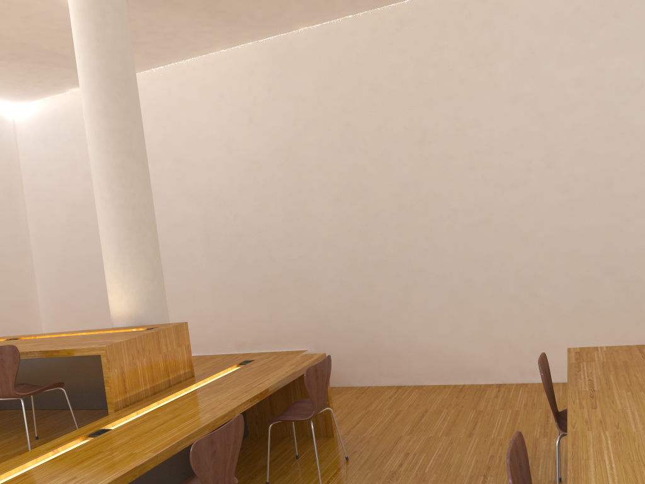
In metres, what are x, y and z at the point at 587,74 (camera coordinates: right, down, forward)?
(2.09, -1.32, 4.41)

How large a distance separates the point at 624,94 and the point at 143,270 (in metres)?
3.92

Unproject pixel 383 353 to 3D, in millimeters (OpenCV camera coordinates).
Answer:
(573, 1044, 5214)

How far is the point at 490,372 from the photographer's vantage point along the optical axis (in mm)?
4831

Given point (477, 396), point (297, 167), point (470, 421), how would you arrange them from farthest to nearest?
1. point (297, 167)
2. point (477, 396)
3. point (470, 421)

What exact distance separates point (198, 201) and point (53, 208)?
2.13 metres

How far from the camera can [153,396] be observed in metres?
3.44

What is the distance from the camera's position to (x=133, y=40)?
5.27 m

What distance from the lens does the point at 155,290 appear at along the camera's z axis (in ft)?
14.0

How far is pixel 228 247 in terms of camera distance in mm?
5835

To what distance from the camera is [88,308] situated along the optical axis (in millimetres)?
6675

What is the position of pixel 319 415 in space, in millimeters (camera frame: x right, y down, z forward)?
(-21, 1264, 4070)

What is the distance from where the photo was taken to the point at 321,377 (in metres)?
3.39

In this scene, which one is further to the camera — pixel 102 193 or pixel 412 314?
pixel 412 314

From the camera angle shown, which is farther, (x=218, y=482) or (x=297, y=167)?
(x=297, y=167)

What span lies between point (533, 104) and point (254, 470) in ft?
11.6

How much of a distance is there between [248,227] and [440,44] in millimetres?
2528

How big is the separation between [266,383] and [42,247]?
15.7 ft

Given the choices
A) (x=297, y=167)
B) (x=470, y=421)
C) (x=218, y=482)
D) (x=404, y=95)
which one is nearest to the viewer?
(x=218, y=482)

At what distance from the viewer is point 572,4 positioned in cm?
442

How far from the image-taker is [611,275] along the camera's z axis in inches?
174

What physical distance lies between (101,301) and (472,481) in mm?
4959

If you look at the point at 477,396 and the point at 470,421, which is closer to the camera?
the point at 470,421
